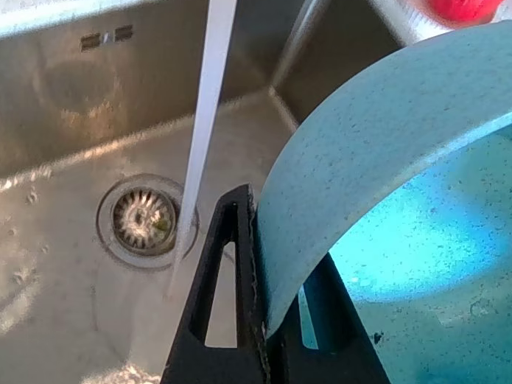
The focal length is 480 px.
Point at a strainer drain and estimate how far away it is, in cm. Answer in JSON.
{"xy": [137, 214], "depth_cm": 53.2}
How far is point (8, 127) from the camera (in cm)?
44.3
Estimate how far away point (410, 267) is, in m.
0.174
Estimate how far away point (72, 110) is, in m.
0.469
